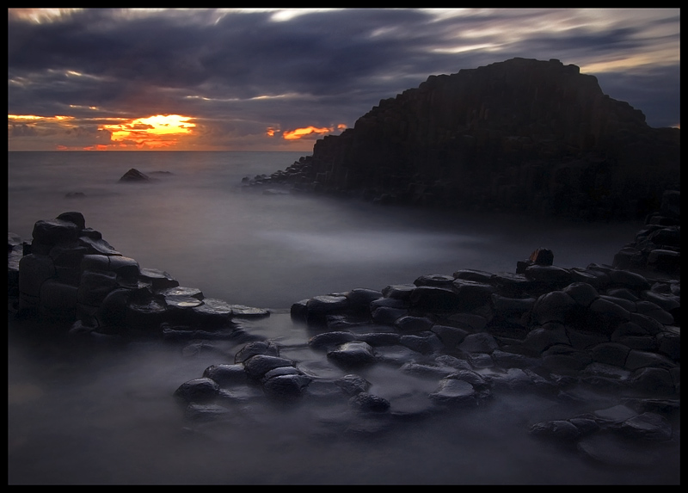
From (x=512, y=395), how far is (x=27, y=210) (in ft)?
88.3

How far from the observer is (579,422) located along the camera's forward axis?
3.95 m

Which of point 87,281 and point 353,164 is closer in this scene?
point 87,281

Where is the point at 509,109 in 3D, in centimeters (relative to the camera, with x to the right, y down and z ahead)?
(824, -680, 2566)

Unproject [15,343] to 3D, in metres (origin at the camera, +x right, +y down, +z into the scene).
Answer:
(-3.60, 1.07, 5.66)

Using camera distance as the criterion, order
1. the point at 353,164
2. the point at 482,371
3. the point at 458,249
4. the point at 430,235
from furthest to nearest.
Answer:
the point at 353,164, the point at 430,235, the point at 458,249, the point at 482,371

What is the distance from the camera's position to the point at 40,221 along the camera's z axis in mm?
7035

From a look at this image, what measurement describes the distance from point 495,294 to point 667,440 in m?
2.75

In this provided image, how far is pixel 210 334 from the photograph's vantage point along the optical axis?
5988mm

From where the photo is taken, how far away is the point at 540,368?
510 centimetres

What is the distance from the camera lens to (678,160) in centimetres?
1925

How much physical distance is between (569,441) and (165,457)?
9.40ft

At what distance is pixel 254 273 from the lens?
9.63 metres

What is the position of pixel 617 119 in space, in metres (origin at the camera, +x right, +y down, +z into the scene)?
(11.52, -5.37, 21.75)

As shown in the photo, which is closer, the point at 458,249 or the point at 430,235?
the point at 458,249

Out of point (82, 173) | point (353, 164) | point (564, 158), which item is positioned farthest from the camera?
point (82, 173)

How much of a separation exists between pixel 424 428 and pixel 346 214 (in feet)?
57.2

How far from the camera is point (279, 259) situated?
1110 cm

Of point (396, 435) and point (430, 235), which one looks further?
point (430, 235)

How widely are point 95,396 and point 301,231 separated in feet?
40.0

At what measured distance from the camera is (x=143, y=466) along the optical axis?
3.38 metres

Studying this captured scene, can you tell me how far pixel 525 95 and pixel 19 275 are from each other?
82.3 ft

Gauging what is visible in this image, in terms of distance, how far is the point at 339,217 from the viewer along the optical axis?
20453mm
